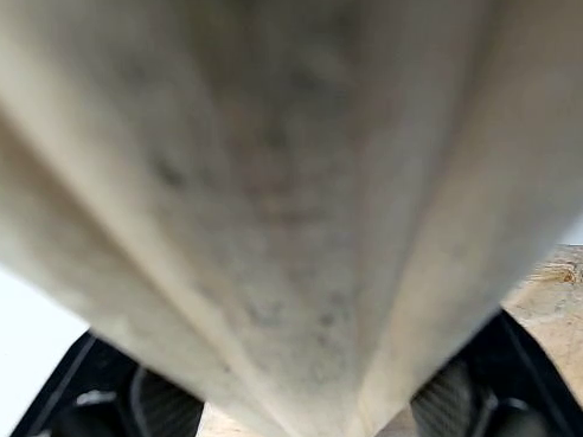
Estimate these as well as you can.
> Can you tell me whether the spot at pixel [146, 180] or the spot at pixel [159, 377] is closer to the camera?
(A) the spot at pixel [146, 180] (B) the spot at pixel [159, 377]
A
> Estimate depth: the spot at pixel [268, 407].
(A) 0.071m (B) 0.254m (C) 0.134m
A
> Order the spot at pixel [544, 57] and the spot at pixel [191, 413] by distance to the camera: which is closest?
(A) the spot at pixel [191, 413] (B) the spot at pixel [544, 57]
B
> depth of the spot at pixel [519, 11]
(A) 0.032m (B) 0.177m (C) 0.056m (D) 0.100m
A
> How much is the distance from the spot at pixel [146, 180] to the spot at pixel [270, 132]?
0.015m
